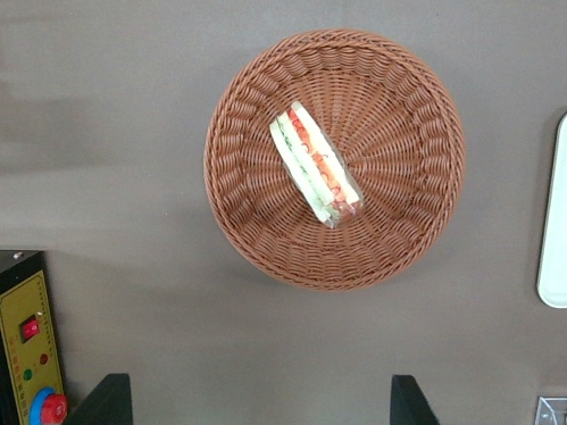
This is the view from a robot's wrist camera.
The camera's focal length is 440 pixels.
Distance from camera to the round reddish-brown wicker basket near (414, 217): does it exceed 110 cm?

no

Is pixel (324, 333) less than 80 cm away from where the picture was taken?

yes

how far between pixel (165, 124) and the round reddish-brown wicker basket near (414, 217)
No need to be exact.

approx. 33 cm

